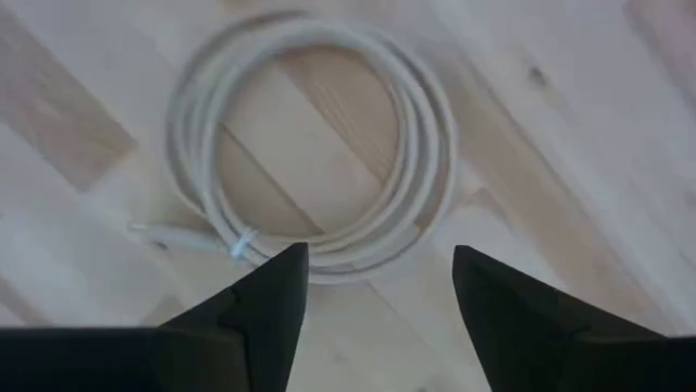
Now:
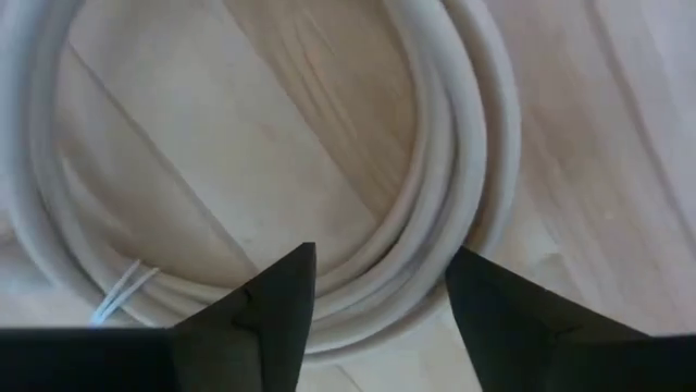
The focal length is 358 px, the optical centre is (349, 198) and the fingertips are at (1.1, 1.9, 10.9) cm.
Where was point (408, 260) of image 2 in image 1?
[398, 206]
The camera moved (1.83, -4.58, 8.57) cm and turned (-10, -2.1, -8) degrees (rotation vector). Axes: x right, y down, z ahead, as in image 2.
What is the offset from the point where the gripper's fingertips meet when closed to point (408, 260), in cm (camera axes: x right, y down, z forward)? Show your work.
In image 1: (398, 206)
Lens distortion: small
Corrected for the turn = (398, 206) rotated by (10, 2.1, 8) degrees = (415, 151)
Disparity in y = 151 − 260 = -109 px
Pixels from centre = 151 − 198 = -47 px
Depth = (focal length × move down − pixels from centre × move ahead) / disparity = (358 × (-4.58) − (-47) × 8.57) / (-109) = (-1639.64 − (-402.79)) / (-109) = -1236.85 / (-109) = 11.3 cm
Right of the camera = (x − centre x) × depth / focal length = (408 − 349) × 11.3 / 358 = 1.9 cm
Down from the camera = (y − centre y) × depth / focal length = (260 − 198) × 11.3 / 358 = 2.0 cm
From the fingertips = (right, down, depth) − fingertips = (1.9, 2.0, 11.3) − (1.1, 1.9, 10.9) = (0.8, 0.1, 0.4) cm
Between the fingers? yes
